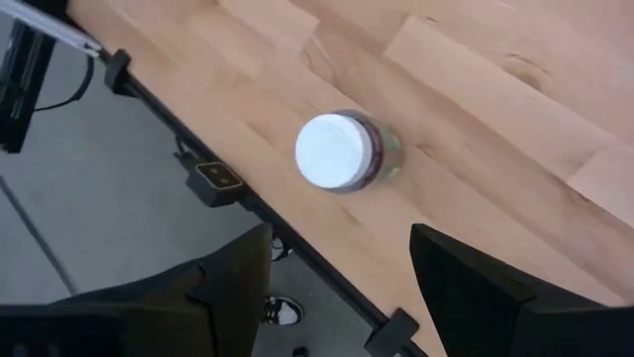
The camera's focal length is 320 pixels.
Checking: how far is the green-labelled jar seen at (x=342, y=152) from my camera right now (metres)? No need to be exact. ~0.21 m
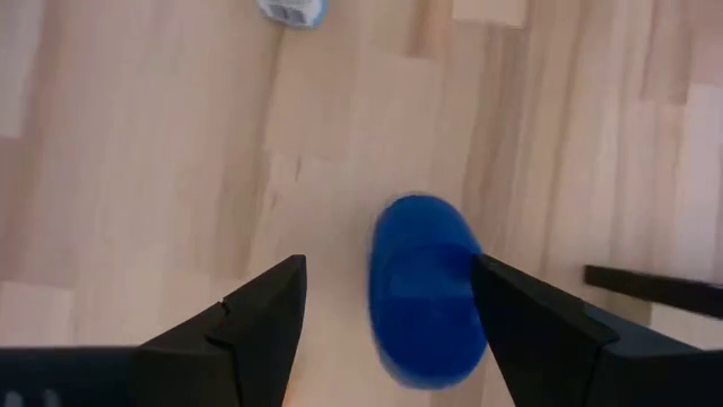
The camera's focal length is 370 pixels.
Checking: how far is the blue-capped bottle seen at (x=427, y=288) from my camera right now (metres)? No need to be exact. ~0.12 m
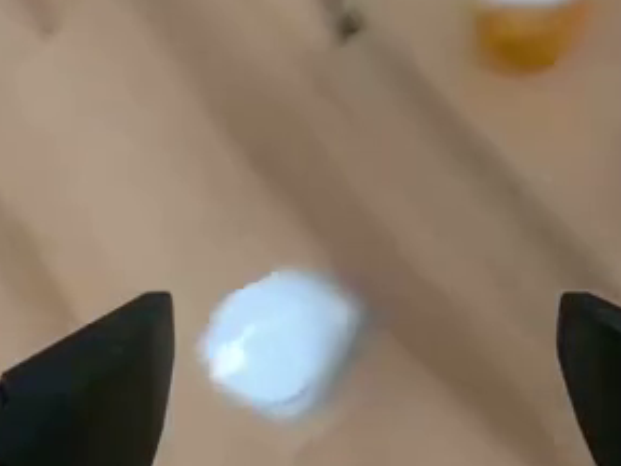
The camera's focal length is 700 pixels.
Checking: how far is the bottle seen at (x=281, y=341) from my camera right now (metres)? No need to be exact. ~0.22 m
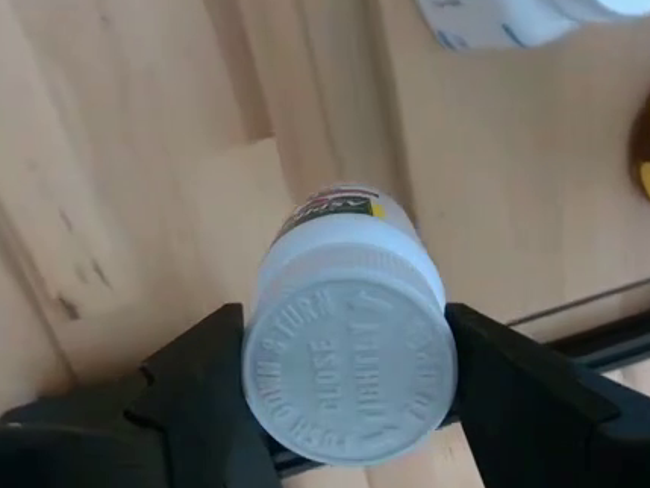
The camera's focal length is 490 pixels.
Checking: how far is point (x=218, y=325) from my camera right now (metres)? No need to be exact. ~0.09 m
